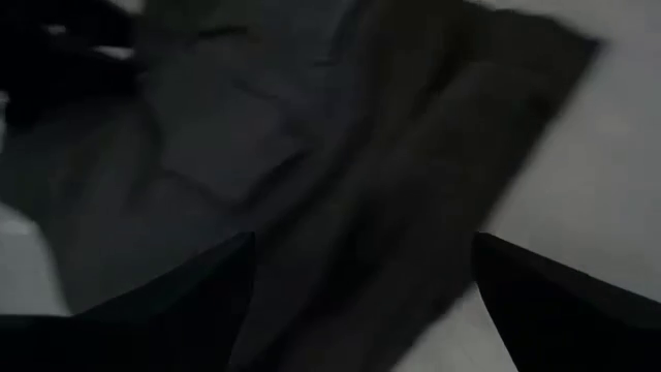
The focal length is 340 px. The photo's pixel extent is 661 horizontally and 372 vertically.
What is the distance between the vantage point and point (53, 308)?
0.997ft

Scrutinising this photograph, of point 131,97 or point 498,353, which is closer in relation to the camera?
point 498,353

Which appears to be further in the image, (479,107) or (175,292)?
(479,107)

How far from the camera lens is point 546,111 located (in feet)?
0.48

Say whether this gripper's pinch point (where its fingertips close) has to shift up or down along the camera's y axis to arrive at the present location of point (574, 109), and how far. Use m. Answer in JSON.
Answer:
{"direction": "up", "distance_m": 0.052}

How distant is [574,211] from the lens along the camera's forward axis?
0.14 meters

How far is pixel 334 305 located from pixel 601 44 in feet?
0.55

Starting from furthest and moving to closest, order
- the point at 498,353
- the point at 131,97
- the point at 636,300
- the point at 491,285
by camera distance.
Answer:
the point at 131,97, the point at 498,353, the point at 491,285, the point at 636,300

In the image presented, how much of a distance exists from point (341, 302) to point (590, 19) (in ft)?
0.56

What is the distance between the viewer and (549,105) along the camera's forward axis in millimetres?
145

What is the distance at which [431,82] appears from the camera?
16.9cm

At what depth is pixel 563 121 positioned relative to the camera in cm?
14.3

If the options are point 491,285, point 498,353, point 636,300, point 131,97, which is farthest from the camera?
point 131,97

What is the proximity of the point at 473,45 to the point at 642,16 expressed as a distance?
0.06 m

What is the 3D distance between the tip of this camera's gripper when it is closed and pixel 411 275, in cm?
6.4

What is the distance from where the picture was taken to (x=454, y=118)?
0.16 metres

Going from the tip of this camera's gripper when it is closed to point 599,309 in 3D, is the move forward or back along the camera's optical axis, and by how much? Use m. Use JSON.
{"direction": "back", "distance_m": 0.049}

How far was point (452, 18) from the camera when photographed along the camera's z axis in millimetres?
170

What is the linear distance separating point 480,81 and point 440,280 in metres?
0.10

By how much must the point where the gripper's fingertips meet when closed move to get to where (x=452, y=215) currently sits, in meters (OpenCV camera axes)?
(0.046, -0.005, 0.047)

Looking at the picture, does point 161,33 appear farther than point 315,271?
Yes

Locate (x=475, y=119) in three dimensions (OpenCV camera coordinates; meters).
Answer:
(0.068, -0.032, 0.157)

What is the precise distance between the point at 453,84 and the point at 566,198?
72 mm

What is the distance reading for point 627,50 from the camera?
135 mm

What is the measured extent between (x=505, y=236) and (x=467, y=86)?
7.3 centimetres

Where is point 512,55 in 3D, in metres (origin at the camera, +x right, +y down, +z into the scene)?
(0.085, -0.062, 0.155)

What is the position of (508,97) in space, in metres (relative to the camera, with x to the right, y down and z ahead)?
(0.082, -0.041, 0.153)
